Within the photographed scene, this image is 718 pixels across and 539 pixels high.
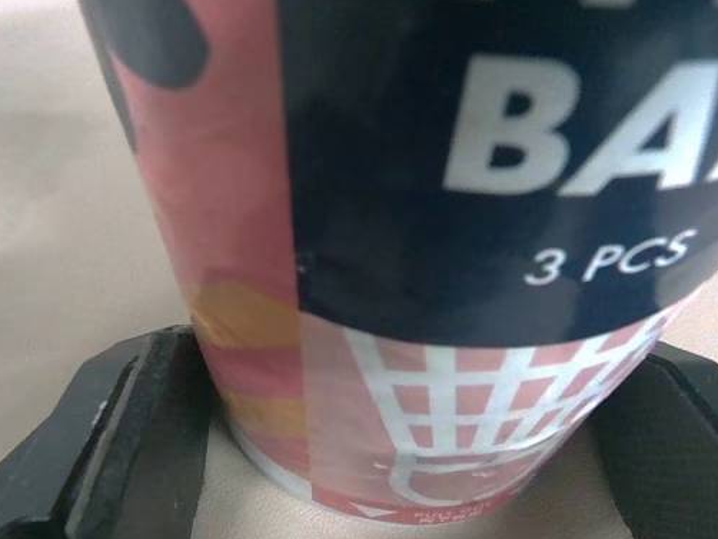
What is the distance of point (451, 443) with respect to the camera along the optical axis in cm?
6.2

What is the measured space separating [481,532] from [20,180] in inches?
4.51

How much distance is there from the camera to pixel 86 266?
0.109 m

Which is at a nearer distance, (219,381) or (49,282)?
(219,381)

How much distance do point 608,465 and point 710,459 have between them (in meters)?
0.017

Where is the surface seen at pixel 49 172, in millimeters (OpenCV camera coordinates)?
(-68, -21, 122)

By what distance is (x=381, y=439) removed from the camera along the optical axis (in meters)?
0.062

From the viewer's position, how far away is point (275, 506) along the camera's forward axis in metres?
0.084

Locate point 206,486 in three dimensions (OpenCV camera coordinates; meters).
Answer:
(-0.023, 0.033, 0.084)

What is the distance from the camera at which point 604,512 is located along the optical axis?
8.4 cm

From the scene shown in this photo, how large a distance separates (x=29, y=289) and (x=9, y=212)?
2.1 centimetres

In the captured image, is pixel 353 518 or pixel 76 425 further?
pixel 353 518

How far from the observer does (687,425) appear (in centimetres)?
6.7

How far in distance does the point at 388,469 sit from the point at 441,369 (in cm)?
2.0

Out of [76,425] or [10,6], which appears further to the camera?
[10,6]

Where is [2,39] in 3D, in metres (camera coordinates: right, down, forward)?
(-0.096, -0.062, 0.150)

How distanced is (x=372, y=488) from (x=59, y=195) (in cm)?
9.2

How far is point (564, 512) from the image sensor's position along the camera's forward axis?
0.084 metres

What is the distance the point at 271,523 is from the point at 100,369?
0.036 meters

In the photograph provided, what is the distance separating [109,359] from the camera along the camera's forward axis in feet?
0.226

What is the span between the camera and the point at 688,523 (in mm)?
67

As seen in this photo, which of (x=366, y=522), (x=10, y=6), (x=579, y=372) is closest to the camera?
(x=579, y=372)

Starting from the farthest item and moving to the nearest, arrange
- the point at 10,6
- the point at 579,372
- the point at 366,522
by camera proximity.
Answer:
the point at 10,6
the point at 366,522
the point at 579,372
